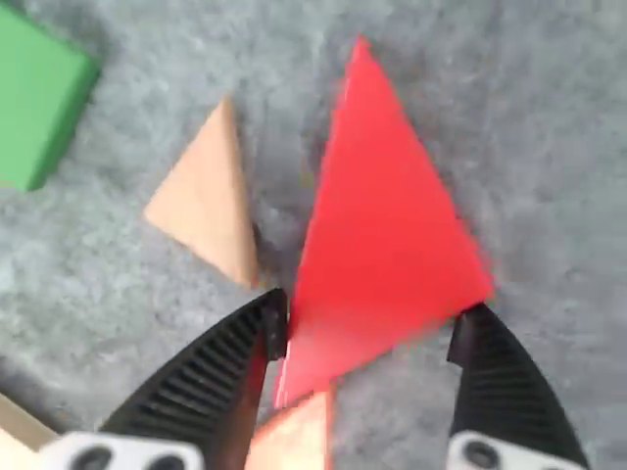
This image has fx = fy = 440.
What is the true 3D distance from the spot at pixel column 175, row 184 to the spot at pixel column 534, row 88? 9.1 cm
Farther one, the spot at pixel column 337, row 452 or the spot at pixel column 15, row 63? the spot at pixel column 337, row 452
Find the depth of the spot at pixel column 175, row 184. 11.6 cm
Please report the distance between the lens and the spot at pixel column 65, row 151. 11.6 cm
How far apart are the spot at pixel column 44, row 173 and the spot at pixel column 15, row 63 in real space, point to point? 2.7 cm
